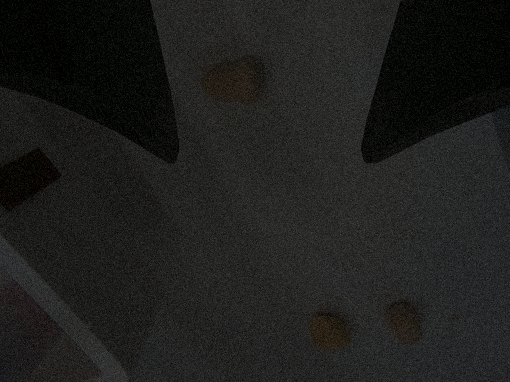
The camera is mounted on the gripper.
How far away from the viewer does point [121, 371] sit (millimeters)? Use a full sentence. From the viewpoint of this photo, point [121, 371] is 197 mm away.
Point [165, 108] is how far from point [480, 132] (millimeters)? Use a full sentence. Taking depth into account, point [480, 132] and point [165, 108] are 323 mm apart.
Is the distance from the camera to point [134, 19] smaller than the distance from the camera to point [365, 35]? yes
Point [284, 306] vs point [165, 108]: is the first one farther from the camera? yes
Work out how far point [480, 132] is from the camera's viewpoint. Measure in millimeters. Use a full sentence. Relative to the camera, point [480, 132] sits at a depth of 331 mm.
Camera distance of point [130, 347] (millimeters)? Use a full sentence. Point [130, 347] is at a depth of 210 mm.
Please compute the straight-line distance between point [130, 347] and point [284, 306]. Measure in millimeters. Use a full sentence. Measured in 3D, the distance from point [130, 347] to point [284, 306] is 278 mm.
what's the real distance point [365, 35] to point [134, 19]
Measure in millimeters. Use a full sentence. The actual distance between point [365, 35] and point [134, 19] is close to 260 mm.
